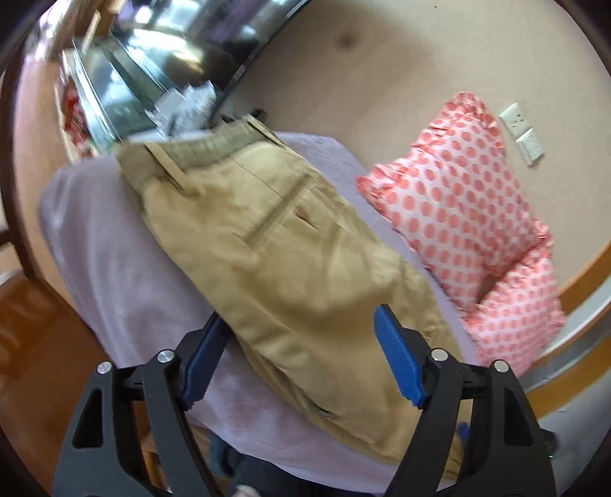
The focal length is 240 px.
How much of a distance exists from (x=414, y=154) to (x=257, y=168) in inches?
18.11

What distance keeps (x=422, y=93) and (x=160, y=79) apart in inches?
34.88

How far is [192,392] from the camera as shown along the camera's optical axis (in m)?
0.060

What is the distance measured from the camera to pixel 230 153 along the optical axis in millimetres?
183

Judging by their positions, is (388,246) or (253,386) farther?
(388,246)

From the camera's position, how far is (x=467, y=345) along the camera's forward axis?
1.492 ft

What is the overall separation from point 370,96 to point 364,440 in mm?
717

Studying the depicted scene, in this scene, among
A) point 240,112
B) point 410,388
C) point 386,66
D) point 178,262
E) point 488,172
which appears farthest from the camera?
point 240,112

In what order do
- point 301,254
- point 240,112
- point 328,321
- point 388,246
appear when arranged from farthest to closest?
point 240,112 → point 388,246 → point 301,254 → point 328,321

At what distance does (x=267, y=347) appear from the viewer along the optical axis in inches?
4.04

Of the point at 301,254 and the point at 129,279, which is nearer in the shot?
the point at 129,279

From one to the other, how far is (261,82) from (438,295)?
2.650 ft

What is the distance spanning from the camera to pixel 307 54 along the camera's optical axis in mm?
536

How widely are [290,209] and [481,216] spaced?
51.6 cm

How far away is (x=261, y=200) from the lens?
0.172m

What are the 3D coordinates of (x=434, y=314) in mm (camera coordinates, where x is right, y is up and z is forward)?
(195, -99, 308)

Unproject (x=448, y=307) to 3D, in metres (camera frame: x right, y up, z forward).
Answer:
(0.335, -0.135, 0.466)

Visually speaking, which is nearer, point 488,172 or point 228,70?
point 488,172

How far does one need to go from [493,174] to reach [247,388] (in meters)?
0.650

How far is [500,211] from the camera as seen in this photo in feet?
1.442

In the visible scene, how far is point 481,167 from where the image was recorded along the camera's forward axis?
1.401ft

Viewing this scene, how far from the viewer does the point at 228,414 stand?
0.099 m

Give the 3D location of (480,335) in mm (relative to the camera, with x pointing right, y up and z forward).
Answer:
(508, -247, 506)
